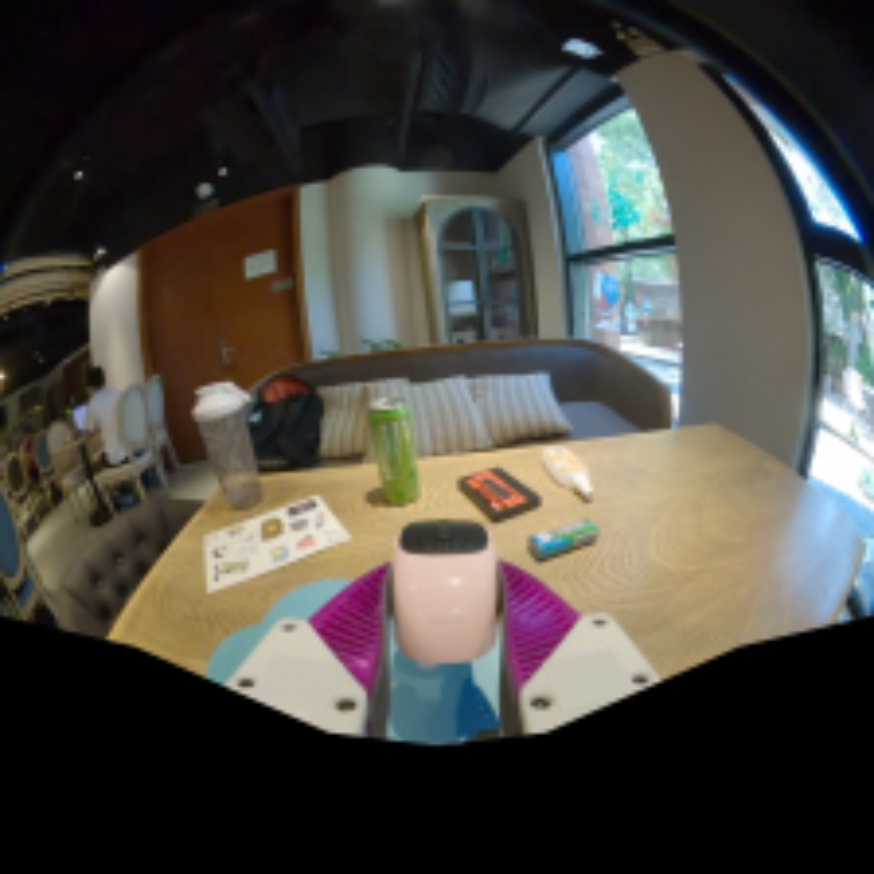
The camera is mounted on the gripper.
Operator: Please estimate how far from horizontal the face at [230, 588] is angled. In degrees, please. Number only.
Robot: 0
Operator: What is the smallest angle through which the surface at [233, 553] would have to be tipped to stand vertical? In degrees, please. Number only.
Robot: 89
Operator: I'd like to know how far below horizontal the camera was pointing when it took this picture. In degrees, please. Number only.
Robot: 21
